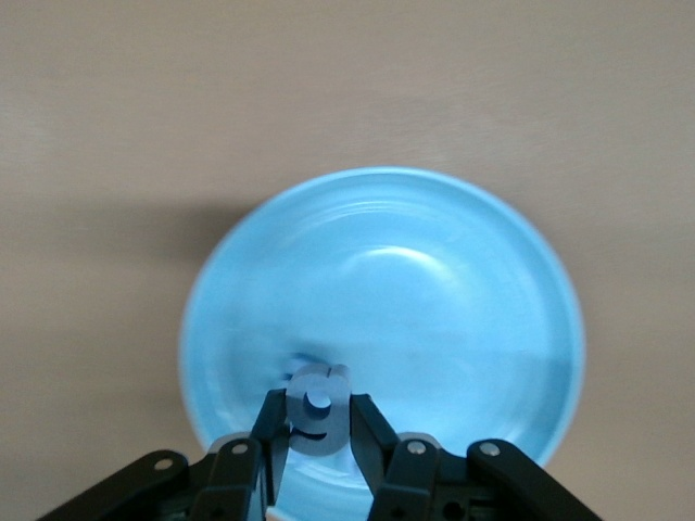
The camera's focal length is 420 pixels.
(1) Is pixel (302, 421) more in the foreground than pixel (602, 274)? Return JSON.
Solution: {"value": true}
(2) Who's farther from the camera here, pixel (153, 457) or pixel (278, 257)? Return JSON.
Solution: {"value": "pixel (278, 257)"}
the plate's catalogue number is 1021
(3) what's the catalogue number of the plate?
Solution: 1021
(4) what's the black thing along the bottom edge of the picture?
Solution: it's the gripper, with two black jointed arms.
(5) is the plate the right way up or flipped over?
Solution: right way up
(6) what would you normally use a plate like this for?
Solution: serving or eating food
(7) Measure how far the blue plate @ (456, 294) and pixel (544, 396) are from each other. Report lengths in inches. No need to be exact. Return JSON.
Solution: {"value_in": 3}
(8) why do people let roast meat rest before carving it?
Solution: resting lets the juices settle back into the meat so it stays moist when you cut it.
(9) In this picture, how far from the camera is the blue plate @ (456, 294)? Report lengths in inches. No need to be exact. Return JSON.
Solution: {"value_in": 8}
